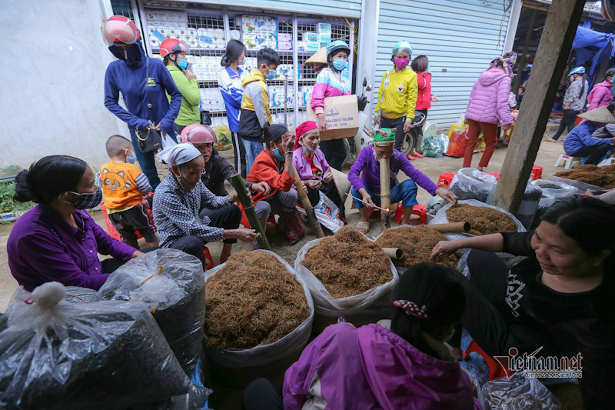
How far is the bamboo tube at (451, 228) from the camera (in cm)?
251.6
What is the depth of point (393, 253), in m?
2.24
